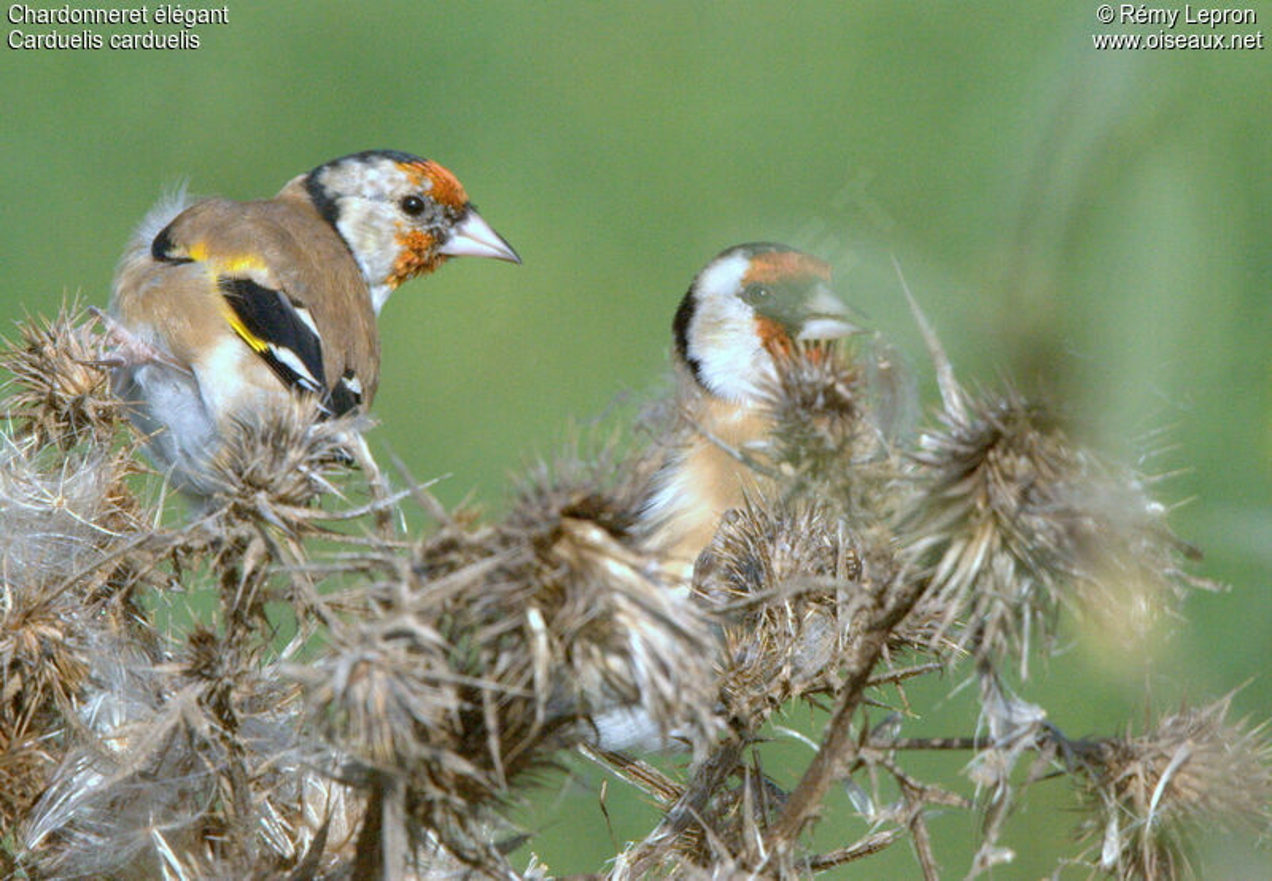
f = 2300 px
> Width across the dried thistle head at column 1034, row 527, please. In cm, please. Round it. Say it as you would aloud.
Four centimetres.
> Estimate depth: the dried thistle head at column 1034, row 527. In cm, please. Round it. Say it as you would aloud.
Thirty-three centimetres.
